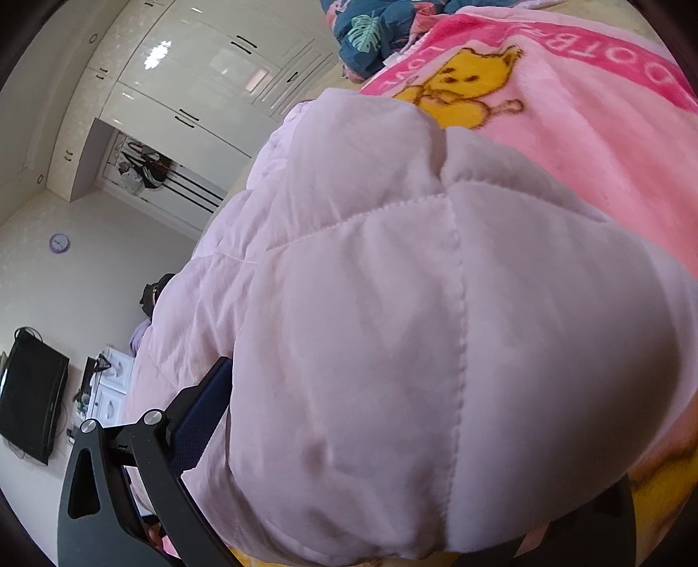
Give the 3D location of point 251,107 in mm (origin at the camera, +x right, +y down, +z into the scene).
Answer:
(-813, -1520, 1787)

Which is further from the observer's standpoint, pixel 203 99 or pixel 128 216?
pixel 128 216

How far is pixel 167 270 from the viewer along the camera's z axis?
2367 millimetres

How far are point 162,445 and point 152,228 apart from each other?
3.423 meters

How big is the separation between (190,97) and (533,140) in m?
2.517

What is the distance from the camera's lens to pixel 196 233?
9.782 feet

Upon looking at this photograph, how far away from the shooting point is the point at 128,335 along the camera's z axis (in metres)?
1.583

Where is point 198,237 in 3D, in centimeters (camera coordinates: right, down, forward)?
(-190.5, -62.6, 302.6)

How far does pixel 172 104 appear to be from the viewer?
1.514 metres

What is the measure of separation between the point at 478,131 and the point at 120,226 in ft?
10.831

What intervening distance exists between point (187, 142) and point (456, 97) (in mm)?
2458

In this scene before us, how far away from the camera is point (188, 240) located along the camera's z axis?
292.6cm

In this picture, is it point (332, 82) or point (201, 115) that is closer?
point (332, 82)

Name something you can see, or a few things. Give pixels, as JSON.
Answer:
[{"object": "pink fleece blanket", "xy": [589, 144]}, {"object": "pale pink quilted jacket", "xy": [370, 326]}]

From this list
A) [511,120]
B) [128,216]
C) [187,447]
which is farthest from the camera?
[128,216]

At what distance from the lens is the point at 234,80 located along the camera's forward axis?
5.181 ft

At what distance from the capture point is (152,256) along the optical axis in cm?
229.2

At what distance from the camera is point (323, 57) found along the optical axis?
1.635m
